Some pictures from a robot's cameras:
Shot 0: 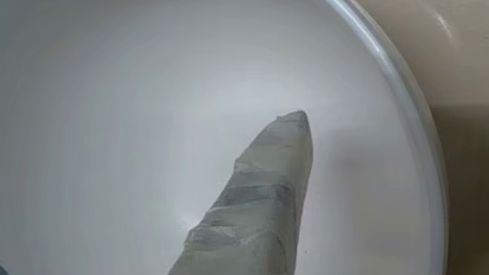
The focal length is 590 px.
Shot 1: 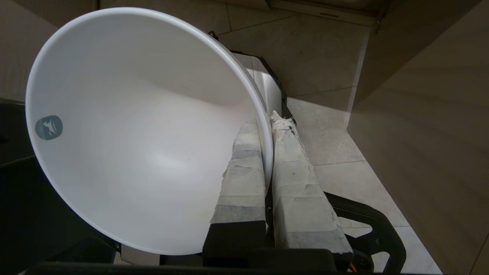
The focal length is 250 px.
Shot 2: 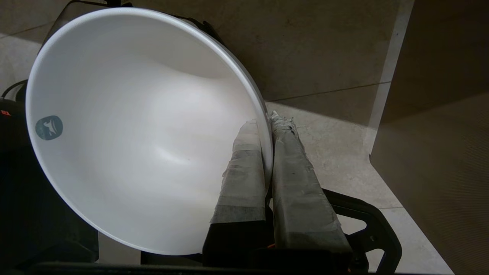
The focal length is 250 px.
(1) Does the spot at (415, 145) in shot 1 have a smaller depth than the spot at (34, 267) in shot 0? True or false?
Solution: false
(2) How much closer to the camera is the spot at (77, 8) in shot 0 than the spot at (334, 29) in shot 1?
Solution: 84.9 centimetres
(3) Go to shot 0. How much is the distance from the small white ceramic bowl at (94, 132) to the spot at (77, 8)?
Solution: 3.2 centimetres
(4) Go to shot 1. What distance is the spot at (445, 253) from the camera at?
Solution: 29.7 centimetres
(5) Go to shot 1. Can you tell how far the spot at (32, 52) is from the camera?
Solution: 95.9 centimetres
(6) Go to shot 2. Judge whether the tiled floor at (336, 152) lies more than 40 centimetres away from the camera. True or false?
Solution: true
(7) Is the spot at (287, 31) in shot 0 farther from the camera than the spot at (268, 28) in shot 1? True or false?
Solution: false
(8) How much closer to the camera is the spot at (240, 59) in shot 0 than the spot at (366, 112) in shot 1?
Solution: 62.8 centimetres
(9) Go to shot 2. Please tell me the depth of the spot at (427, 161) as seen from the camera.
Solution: 35.0 centimetres
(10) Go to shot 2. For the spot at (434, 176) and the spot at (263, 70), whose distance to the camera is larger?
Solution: the spot at (263, 70)
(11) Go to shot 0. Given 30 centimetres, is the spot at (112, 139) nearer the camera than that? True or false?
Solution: true
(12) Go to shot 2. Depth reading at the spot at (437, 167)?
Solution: 32.3 centimetres
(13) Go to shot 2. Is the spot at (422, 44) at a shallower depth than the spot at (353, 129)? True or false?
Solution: true
